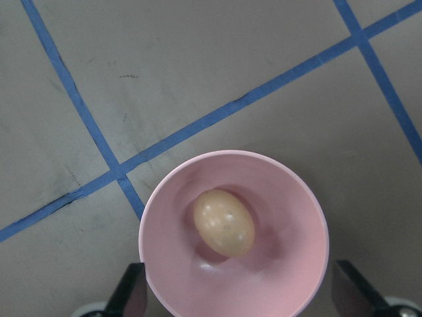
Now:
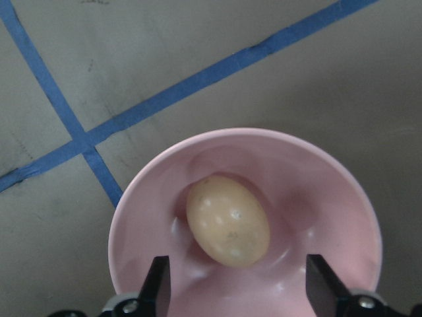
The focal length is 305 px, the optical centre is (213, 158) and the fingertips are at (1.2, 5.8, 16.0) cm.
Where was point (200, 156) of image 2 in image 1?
[201, 174]
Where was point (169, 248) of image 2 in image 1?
[182, 248]
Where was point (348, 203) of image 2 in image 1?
[304, 203]
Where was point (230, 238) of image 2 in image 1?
[226, 233]
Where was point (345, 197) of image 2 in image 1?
[301, 198]
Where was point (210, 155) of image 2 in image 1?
[208, 173]
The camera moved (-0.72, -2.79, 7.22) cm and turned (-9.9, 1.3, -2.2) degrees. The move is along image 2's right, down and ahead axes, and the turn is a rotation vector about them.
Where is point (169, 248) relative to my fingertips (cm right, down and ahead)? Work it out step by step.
Match in image 1: (182, 248)
Lens distortion: small
Corrected for the turn = (182, 248) rotated by (9.9, -1.3, 2.2) degrees = (174, 192)
Disparity in y = 192 - 248 = -56 px
Pixels from centre = 192 - 158 = 34 px
Depth = (focal length * move down - pixels from centre * move ahead) / disparity = (305 * (-2.79) - 34 * 7.22) / (-56) = (-850.95 - 245.48) / (-56) = -1096.43 / (-56) = 19.6 cm
Right of the camera = (x - centre x) * depth / focal length = (169 - 213) * 19.6 / 305 = -2.8 cm
Down from the camera = (y - centre y) * depth / focal length = (248 - 158) * 19.6 / 305 = 5.8 cm
Offset = (right, down, depth) - fingertips = (-2.8, 5.8, 19.6) - (1.2, 5.8, 16.0) = (-4.0, 0.0, 3.6) cm
Is that point where the fingertips would close? no
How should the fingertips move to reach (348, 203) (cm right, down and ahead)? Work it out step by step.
Match in image 1: (304, 203)
Lens distortion: small
Corrected for the turn = (304, 203) rotated by (9.9, -1.3, 2.2) degrees = (295, 153)
Disparity in x = 295 - 348 = -53 px
Pixels from centre = 295 - 213 = 82 px
Depth = (focal length * move right - pixels from centre * move ahead) / disparity = (305 * (-0.72) - 82 * 7.22) / (-53) = (-219.6 - 592.04) / (-53) = -811.64 / (-53) = 15.3 cm
Right of the camera = (x - centre x) * depth / focal length = (348 - 213) * 15.3 / 305 = 6.8 cm
Down from the camera = (y - centre y) * depth / focal length = (203 - 158) * 15.3 / 305 = 2.3 cm
Offset = (right, down, depth) - fingertips = (6.8, 2.3, 15.3) - (1.2, 5.8, 16.0) = (5.6, -3.5, -0.7) cm
Is that point where the fingertips would close? no
